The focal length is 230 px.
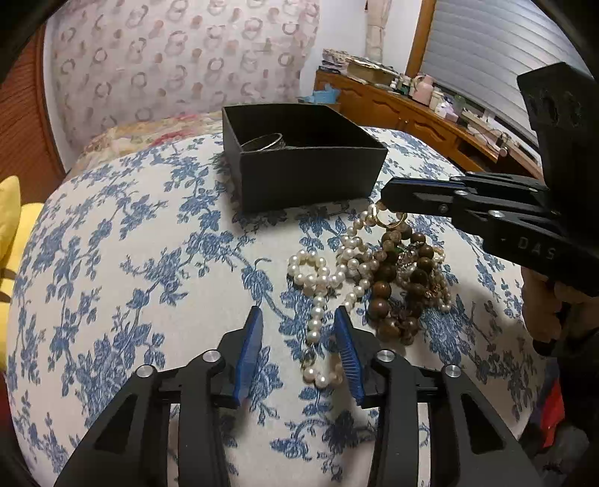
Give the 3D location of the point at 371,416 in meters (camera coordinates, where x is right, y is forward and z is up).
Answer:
(0.040, 0.100, -0.089)

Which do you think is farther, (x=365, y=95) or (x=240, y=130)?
(x=365, y=95)

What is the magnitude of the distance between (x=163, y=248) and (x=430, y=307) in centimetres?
20.4

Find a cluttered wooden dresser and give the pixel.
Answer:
(412, 109)

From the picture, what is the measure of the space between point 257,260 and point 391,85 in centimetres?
193.4

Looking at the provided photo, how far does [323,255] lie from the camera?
167mm

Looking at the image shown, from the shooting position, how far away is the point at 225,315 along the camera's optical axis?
0.418 feet

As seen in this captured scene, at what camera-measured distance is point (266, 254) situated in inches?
6.31

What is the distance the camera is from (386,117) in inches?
52.23

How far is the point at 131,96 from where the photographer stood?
3.694 ft

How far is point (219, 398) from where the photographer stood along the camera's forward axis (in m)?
0.063

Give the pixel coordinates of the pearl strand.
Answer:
[318, 300]

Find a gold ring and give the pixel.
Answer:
[389, 221]

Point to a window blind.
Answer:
(498,49)

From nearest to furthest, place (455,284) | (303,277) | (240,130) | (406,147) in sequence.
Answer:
(303,277)
(455,284)
(240,130)
(406,147)

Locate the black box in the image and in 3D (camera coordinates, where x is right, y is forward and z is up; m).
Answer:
(307,176), at (0.006, 0.172, 0.061)

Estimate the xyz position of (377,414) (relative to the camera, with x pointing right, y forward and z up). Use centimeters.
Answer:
(4.3, 10.1, -8.9)

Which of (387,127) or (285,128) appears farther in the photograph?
(387,127)

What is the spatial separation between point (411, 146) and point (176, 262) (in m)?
0.428

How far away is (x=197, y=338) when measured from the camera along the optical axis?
0.116 meters

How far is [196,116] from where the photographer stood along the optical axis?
1.042 m

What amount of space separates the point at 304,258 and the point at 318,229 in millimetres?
35
